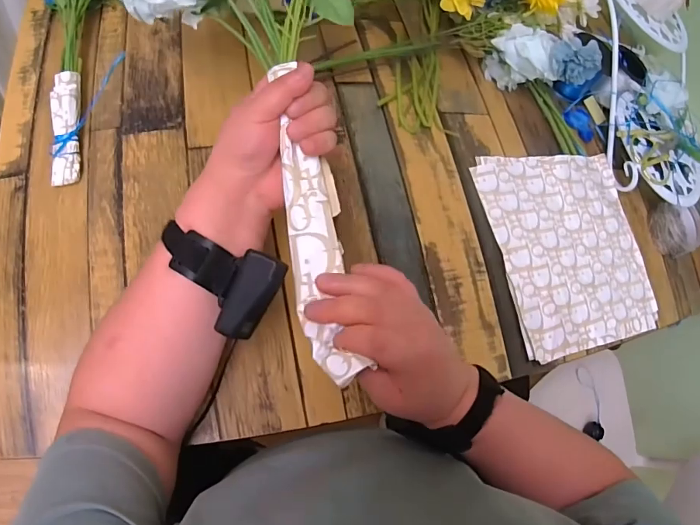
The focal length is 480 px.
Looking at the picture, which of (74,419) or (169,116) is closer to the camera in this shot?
(74,419)

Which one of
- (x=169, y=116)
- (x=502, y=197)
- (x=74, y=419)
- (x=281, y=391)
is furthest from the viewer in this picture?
(x=502, y=197)

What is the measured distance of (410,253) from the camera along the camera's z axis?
1.801 feet

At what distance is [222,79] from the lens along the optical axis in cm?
57.1

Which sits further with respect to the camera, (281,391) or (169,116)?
(169,116)

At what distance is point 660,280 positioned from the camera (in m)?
0.653

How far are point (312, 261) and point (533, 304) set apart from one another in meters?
0.331

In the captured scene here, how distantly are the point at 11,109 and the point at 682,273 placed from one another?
1052mm

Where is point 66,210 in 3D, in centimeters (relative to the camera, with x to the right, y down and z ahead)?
(-31.2, -5.9, 46.0)

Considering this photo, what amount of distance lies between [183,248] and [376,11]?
522 mm

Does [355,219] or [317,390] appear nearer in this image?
[317,390]

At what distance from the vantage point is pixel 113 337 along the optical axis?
0.342 m

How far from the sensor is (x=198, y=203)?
36.5 centimetres

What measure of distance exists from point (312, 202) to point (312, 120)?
0.221 feet

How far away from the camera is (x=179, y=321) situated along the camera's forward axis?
35.9 cm

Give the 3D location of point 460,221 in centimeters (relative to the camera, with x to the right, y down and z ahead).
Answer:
(13.8, -5.1, 58.4)

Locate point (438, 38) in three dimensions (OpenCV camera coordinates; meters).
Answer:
(0.137, -0.331, 0.647)

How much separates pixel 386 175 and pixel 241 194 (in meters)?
0.248

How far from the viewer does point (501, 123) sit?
2.160 ft

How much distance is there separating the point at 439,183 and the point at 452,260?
104 mm

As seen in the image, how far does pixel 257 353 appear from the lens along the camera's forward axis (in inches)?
18.62

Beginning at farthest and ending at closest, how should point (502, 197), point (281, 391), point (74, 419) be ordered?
point (502, 197)
point (281, 391)
point (74, 419)

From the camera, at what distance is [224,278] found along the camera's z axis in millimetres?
364
